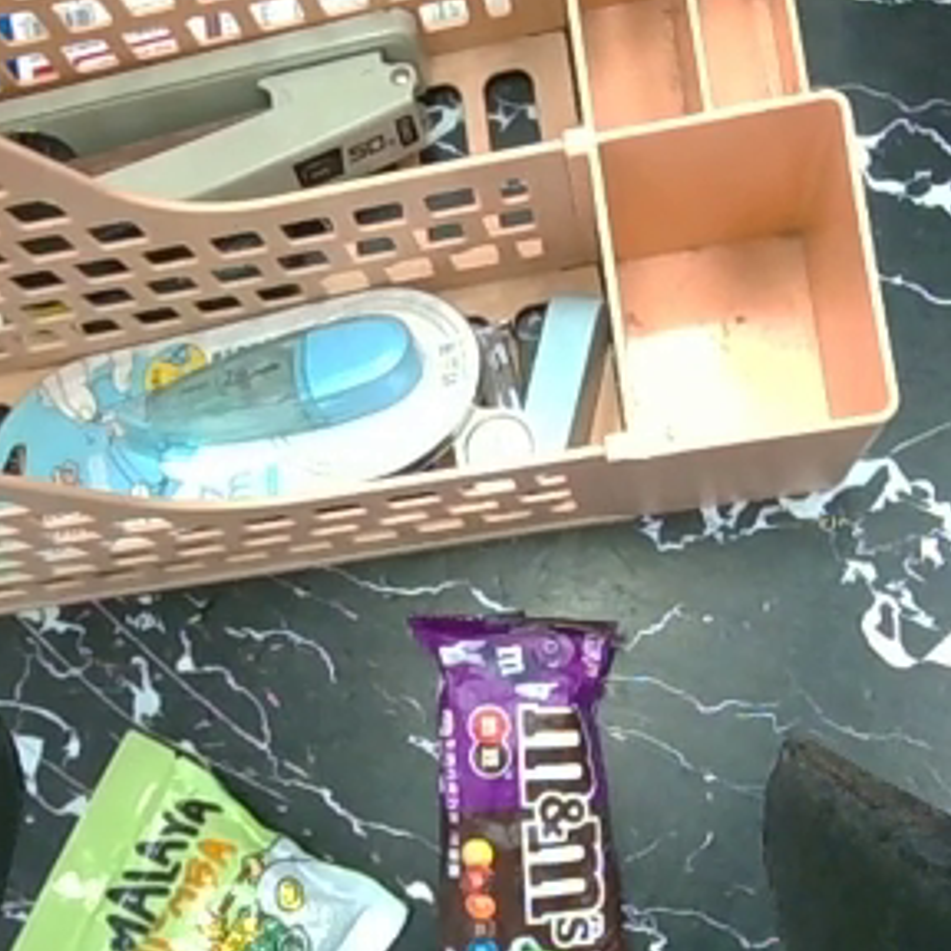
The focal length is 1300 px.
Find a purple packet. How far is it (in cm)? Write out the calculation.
Location: (529, 883)
Edges: (445, 812), (606, 803)
Apparent size = √((606 - 445)² + (812 - 803)²) = 161 px
Actual size ≈ 4.7 cm
Depth = focal length × actual size / apparent size = 1300 × 4.7 / 161 = 38.0 cm
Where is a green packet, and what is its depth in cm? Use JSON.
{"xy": [176, 906], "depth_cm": 39.5}
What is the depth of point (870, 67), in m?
0.400
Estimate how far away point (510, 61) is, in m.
0.418
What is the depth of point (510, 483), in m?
0.345
